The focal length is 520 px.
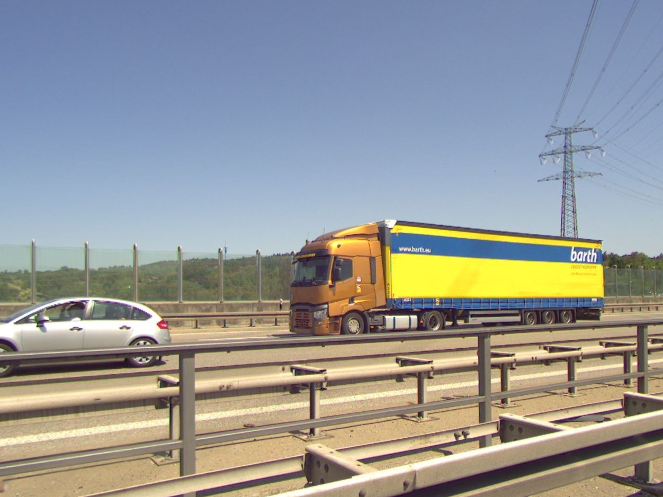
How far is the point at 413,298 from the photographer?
19.6m

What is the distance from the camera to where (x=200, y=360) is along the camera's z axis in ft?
36.0

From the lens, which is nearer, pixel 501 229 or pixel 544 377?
pixel 544 377

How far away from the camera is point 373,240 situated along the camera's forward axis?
19.1 metres

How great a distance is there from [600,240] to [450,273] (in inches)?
420

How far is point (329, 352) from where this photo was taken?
12418mm

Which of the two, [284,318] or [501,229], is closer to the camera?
[501,229]

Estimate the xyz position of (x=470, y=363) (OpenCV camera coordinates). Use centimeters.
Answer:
(172, 137, 650)

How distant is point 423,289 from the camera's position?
20.0m

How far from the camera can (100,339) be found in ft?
33.1

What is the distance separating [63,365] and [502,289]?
17633mm

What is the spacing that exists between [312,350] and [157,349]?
3902mm

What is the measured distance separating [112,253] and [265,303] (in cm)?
758

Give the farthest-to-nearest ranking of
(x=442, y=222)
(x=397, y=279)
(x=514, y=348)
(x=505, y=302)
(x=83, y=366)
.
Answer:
(x=505, y=302), (x=442, y=222), (x=397, y=279), (x=83, y=366), (x=514, y=348)

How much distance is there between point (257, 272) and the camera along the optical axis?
85.3ft

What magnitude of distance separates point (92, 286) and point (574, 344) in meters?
19.5

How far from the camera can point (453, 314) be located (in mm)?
20669

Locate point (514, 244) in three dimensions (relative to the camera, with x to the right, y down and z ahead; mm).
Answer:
(7943, -144, 23105)

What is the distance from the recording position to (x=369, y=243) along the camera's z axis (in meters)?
18.9

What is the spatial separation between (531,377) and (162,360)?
23.8 ft

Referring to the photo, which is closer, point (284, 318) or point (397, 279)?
point (397, 279)

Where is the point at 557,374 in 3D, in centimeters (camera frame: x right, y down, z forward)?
(376, 203, 879)

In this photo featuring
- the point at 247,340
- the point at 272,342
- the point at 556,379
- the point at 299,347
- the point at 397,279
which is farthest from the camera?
the point at 397,279
